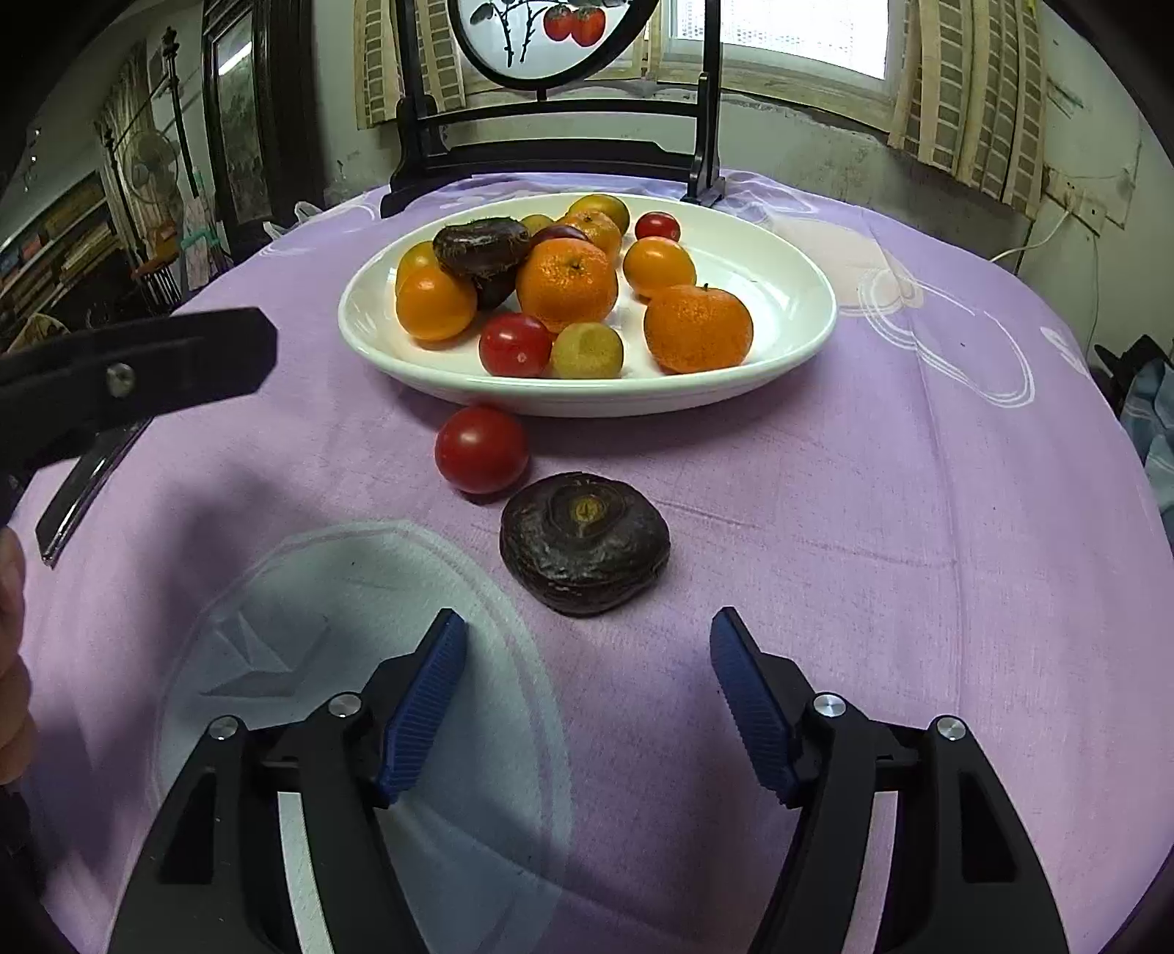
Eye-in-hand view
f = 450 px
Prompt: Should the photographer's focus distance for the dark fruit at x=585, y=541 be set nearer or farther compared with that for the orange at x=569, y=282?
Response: nearer

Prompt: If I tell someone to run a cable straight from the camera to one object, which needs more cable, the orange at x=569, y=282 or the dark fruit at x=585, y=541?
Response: the orange

